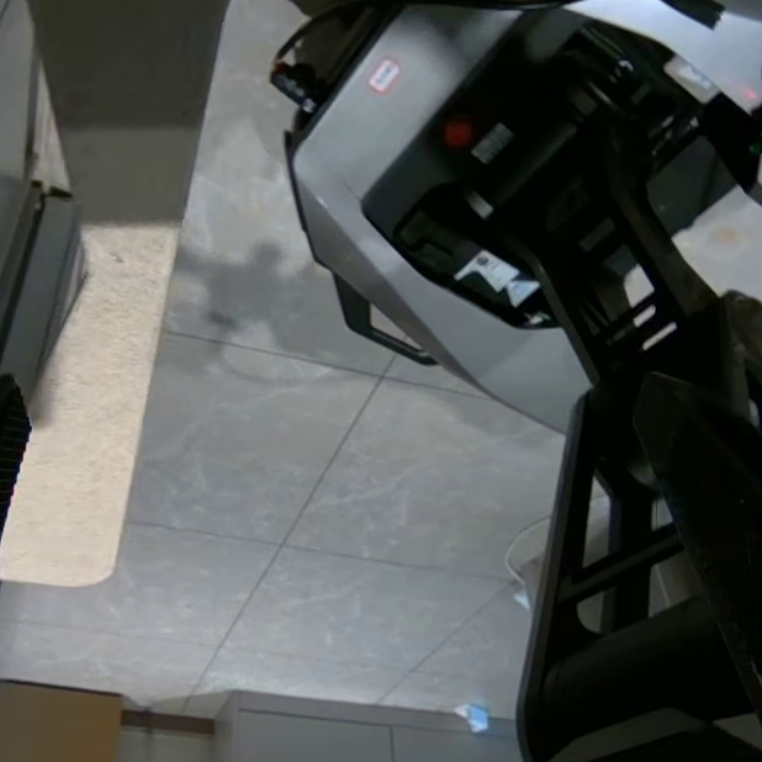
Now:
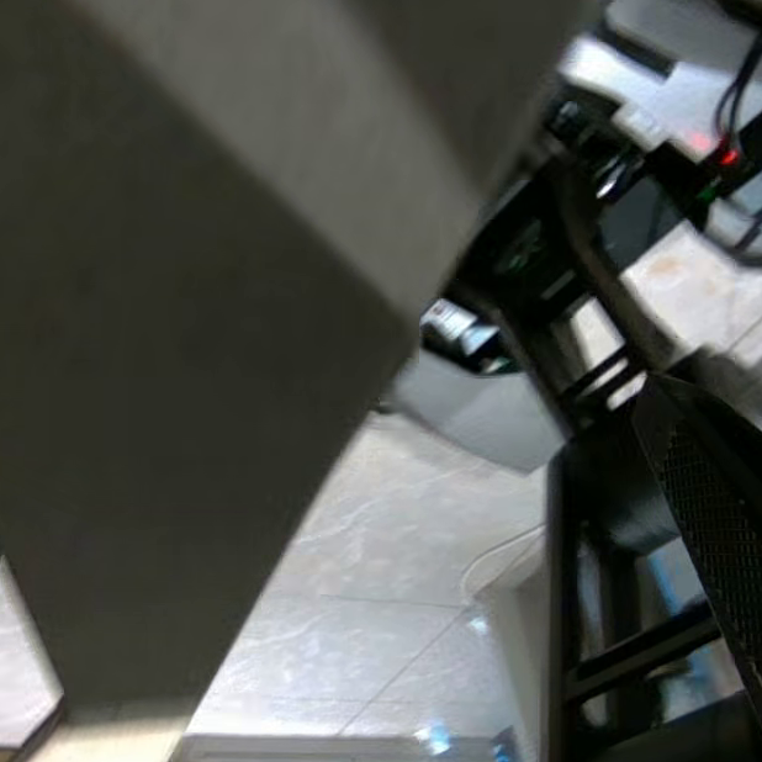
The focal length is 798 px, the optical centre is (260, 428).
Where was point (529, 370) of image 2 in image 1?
[564, 318]
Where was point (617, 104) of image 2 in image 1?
[666, 55]
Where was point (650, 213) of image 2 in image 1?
[704, 175]
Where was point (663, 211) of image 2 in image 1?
[719, 172]
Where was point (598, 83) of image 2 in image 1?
[644, 32]
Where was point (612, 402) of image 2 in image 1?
[643, 346]
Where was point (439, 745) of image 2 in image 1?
[478, 723]
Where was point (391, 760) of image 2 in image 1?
[429, 732]
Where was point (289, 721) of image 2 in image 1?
[329, 685]
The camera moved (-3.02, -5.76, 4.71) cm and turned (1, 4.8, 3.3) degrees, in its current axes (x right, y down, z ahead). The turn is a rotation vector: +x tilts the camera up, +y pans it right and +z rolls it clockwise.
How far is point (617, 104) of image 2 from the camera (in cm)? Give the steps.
In image 1: (666, 55)
Lens distortion: too large to triangulate
Depth by eye ≈ 73.1 cm
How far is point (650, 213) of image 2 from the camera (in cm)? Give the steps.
In image 1: (704, 175)
Lens distortion: too large to triangulate
Depth by eye ≈ 92.9 cm
